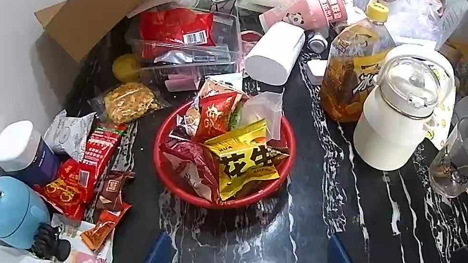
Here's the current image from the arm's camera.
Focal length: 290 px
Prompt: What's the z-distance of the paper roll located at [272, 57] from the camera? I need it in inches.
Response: 18.5 inches.

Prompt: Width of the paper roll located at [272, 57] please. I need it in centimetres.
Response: Something like 7.6 centimetres.

